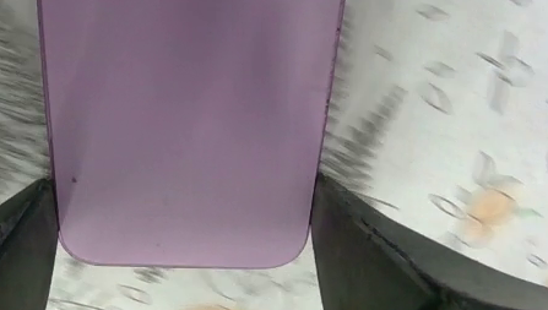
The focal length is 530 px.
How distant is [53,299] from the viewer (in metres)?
0.161

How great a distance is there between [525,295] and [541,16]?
0.299 ft

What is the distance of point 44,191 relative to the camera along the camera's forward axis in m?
0.126

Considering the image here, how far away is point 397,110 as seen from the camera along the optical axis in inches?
5.84

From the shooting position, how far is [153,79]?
5.00 inches

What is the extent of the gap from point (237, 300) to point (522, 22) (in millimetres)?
113

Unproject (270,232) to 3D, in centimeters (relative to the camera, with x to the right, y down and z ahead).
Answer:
(-0.2, 2.2, 15.4)

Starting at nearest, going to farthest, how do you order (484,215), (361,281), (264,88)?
(361,281) < (264,88) < (484,215)

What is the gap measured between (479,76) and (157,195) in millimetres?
91

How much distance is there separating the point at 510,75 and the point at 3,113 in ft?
0.439

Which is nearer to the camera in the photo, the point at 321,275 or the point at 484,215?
the point at 321,275

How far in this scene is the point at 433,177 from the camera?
16.1 centimetres

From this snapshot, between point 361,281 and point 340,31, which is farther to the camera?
point 340,31

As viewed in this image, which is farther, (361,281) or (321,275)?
(321,275)

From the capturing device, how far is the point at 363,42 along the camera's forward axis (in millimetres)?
138

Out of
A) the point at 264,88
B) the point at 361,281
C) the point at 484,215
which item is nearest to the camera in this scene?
the point at 361,281

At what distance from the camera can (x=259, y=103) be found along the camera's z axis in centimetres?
13.5

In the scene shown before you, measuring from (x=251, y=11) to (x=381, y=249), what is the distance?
0.061 metres

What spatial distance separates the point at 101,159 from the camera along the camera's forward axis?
0.134 meters

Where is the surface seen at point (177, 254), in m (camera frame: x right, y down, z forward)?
(-0.028, 0.028, 0.152)

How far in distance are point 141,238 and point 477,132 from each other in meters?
0.097

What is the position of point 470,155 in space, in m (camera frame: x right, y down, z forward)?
(0.054, 0.000, 0.159)

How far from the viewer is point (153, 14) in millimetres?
120
